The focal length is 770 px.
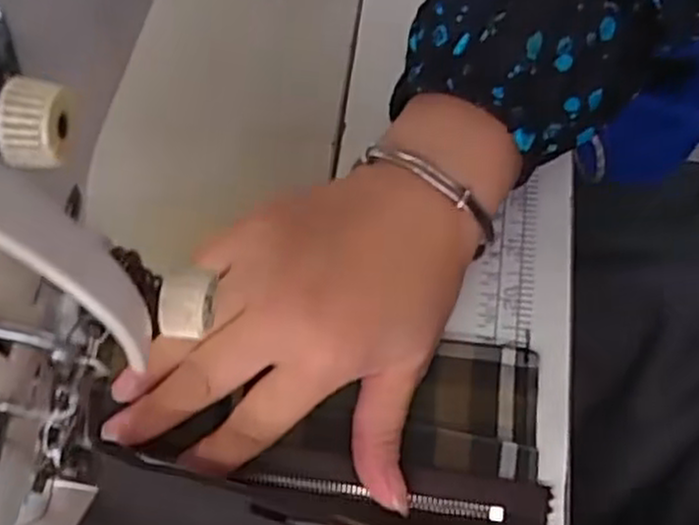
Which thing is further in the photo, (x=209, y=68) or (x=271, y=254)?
(x=209, y=68)

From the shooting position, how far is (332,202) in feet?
0.99

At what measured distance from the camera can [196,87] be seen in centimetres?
42.6

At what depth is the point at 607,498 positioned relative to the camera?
0.45 meters

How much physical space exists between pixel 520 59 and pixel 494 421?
14.7 centimetres

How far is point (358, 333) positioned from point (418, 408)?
0.190 feet

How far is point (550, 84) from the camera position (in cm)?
31.0

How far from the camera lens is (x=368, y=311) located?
0.933 feet

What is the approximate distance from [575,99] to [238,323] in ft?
0.54

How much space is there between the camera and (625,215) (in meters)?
1.09

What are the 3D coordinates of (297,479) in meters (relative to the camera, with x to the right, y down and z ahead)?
(-0.021, 0.088, 0.312)

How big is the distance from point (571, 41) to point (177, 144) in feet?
0.73

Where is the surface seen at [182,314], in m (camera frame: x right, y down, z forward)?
(-0.045, 0.014, 0.205)

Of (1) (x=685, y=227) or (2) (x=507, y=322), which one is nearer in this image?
(2) (x=507, y=322)

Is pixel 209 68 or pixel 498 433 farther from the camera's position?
pixel 209 68

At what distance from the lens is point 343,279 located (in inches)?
11.12

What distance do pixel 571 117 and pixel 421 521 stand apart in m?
0.17

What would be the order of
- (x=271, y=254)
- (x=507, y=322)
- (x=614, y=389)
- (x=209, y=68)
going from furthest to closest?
(x=614, y=389), (x=209, y=68), (x=507, y=322), (x=271, y=254)

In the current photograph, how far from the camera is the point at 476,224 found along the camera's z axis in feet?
0.98

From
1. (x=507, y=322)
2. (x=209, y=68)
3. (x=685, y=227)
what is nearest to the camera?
(x=507, y=322)

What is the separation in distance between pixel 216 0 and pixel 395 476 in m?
0.27

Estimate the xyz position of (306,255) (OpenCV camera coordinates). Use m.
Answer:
(-0.016, -0.003, 0.284)

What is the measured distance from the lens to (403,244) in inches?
11.50
